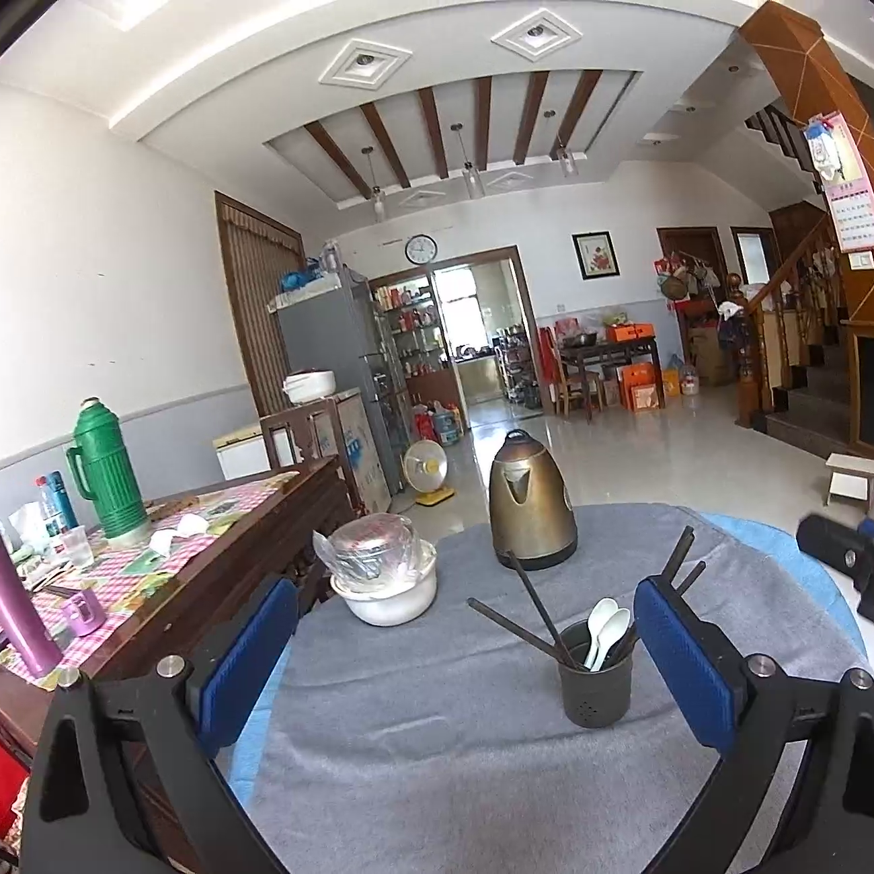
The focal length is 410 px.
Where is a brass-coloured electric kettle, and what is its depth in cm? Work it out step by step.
Location: (531, 505)
Edge pixels: (508, 432), (543, 569)
Apparent size = sqrt((543 - 508)^2 + (569 - 432)^2) = 141 px
Real size ≈ 24.5 cm
Depth = focal length * real size / apparent size = 410 * 24.5 / 141 = 71.2 cm
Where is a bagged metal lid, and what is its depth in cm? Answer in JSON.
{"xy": [386, 572], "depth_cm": 59.5}
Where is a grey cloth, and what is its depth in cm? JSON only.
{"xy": [437, 740], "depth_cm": 39.0}
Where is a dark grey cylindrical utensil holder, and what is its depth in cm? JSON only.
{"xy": [596, 676], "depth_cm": 32.9}
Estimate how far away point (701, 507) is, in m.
1.834
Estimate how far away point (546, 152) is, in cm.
315.6
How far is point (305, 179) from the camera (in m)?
2.598
